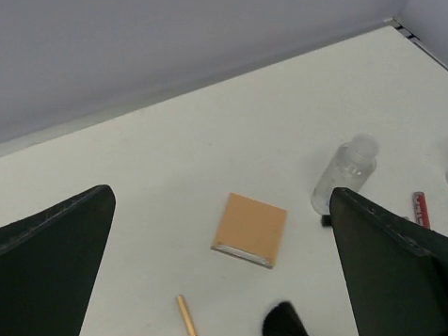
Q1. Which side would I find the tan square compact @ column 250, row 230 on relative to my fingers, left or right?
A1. right

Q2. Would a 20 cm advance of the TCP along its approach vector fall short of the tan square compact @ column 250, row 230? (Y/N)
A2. N

